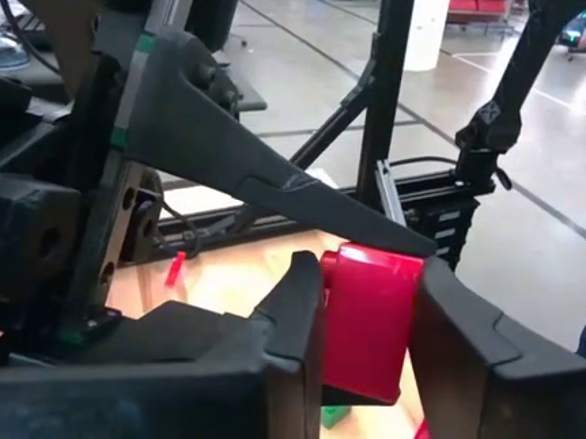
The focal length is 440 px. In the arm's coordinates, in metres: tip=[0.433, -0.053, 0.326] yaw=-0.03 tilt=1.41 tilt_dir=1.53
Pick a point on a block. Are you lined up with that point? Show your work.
Block: at (365, 320)
Where the gripper would land if lowered vertically: (369, 275)
Gap right in the image ≈ -0.003 m
Gap up in the image ≈ -0.016 m
Image right, in the arm's axes = (cos(yaw), sin(yaw)) = (cos(-0.03), sin(-0.03)) = (1.000, -0.030)
Image up, in the arm's axes = (-sin(yaw), cos(yaw)) = (0.030, 1.000)
Move = gap right · image right + gap up · image up = -0.003 · (1.000, -0.030) + (-0.016) · (0.030, 1.000) = (-0.003, -0.016) m
Goal = tip + move = (0.433, -0.053) + (-0.003, -0.016) = (0.430, -0.069) m
Length of the move = √((-0.003)² + (-0.016)²) = 0.016 m
Lined up (within 0.02 m)? 0.016 < 0.02, so yes
